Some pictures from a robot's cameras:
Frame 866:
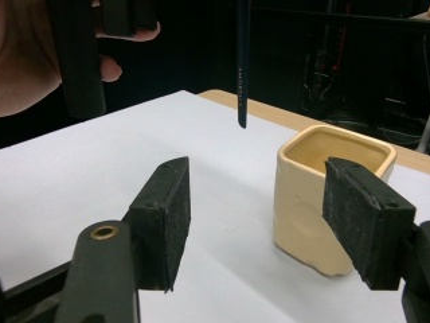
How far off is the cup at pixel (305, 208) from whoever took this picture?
approximately 9.3 inches

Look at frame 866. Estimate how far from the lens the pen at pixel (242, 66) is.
approximately 6.5 inches

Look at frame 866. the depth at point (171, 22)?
approximately 48.3 inches

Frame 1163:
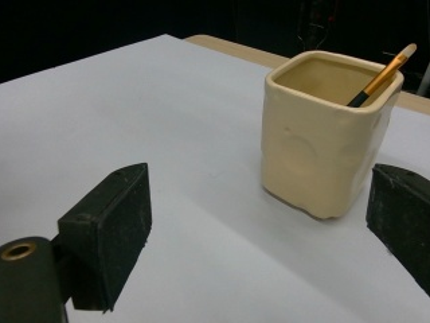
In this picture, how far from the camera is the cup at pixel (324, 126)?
approximately 7.2 inches

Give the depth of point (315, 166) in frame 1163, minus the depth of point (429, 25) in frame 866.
-25.7 inches

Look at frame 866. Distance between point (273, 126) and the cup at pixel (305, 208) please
approximately 12.4 inches

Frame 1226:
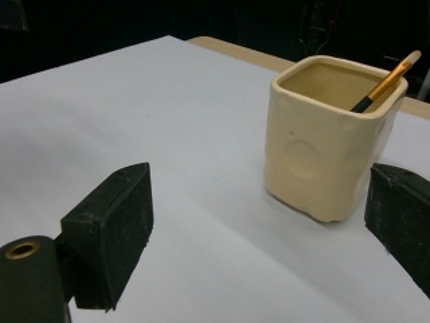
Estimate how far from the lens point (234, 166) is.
approximately 12.1 inches

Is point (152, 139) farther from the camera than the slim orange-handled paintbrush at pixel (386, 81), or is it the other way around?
point (152, 139)

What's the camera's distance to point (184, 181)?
approximately 11.6 inches

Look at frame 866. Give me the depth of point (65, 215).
approximately 14.1 inches

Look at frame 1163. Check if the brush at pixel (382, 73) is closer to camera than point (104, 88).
yes

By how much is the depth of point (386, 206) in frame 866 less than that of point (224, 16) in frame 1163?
58.2 inches

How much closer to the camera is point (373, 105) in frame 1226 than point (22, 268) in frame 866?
2.7 inches

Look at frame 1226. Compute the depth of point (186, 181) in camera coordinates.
approximately 11.6 inches

